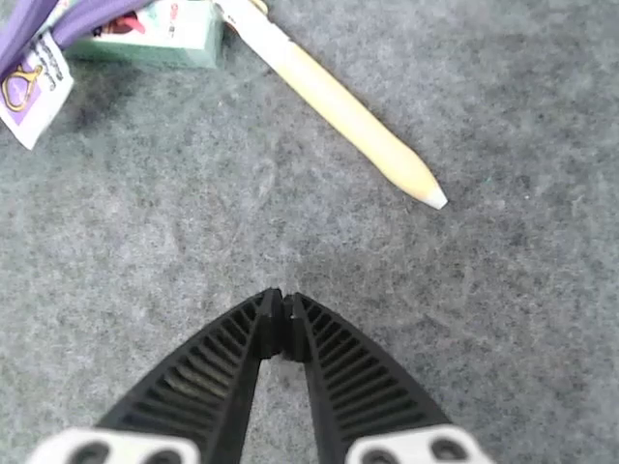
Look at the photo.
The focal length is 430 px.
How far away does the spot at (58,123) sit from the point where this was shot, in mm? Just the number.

163

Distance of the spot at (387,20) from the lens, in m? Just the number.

0.155

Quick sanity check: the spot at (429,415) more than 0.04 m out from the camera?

yes

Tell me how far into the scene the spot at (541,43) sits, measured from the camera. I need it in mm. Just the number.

152

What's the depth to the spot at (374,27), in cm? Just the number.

15.5

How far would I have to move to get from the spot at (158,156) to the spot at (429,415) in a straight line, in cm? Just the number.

12.3

